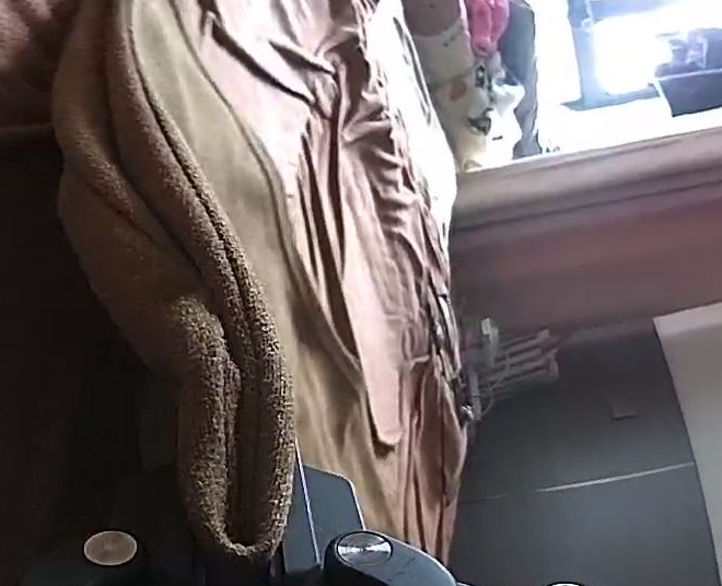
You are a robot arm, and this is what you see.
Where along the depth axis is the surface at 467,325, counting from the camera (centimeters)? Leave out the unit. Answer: 199.0
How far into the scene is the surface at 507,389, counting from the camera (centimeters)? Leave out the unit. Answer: 220.0
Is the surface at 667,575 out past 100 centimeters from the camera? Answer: yes
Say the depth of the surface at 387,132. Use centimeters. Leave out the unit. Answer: 83.8
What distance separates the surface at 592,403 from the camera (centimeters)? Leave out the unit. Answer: 217.4
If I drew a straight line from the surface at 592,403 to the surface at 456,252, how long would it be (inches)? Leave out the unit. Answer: 27.9
